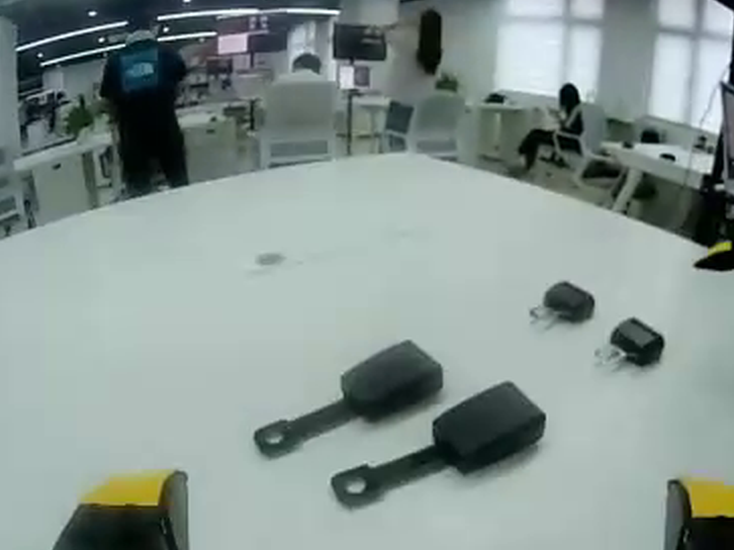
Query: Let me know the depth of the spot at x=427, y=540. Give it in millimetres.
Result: 227 millimetres
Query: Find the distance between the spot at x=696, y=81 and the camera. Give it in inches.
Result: 137.2 inches
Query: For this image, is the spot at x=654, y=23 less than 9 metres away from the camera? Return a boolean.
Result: true
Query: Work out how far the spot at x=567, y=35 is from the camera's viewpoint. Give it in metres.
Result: 4.536 metres
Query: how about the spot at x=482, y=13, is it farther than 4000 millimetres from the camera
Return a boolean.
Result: true
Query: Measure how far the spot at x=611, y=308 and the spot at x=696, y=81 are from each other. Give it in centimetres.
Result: 510.8 centimetres
